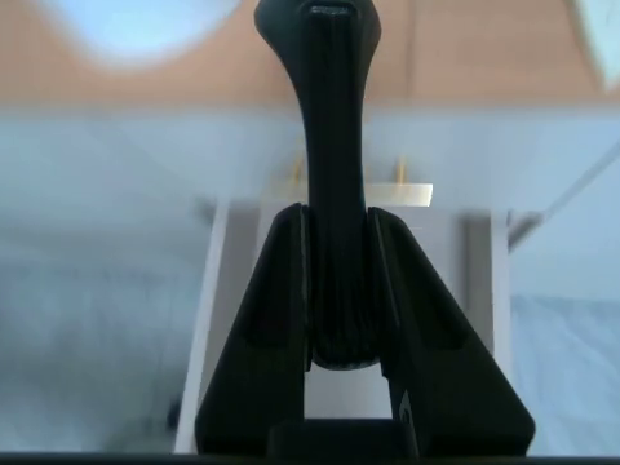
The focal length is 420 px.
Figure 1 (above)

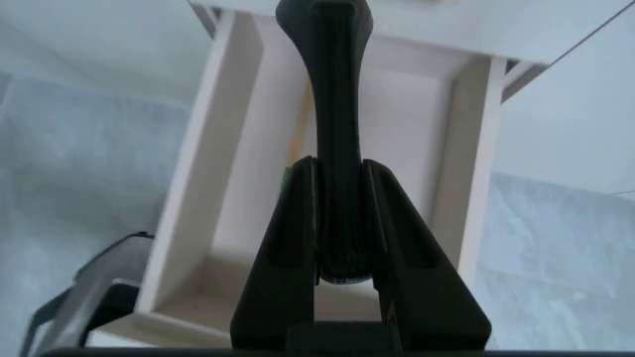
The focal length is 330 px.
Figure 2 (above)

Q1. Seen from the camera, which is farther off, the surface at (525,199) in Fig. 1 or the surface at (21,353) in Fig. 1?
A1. The surface at (21,353) in Fig. 1

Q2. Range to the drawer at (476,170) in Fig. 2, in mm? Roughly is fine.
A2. 367 millimetres

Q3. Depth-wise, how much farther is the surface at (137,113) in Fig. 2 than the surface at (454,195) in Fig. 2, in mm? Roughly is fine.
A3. 566 millimetres

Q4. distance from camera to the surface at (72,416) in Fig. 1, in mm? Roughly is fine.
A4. 1056 millimetres

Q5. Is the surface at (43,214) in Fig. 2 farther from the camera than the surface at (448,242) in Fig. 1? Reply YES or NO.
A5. YES

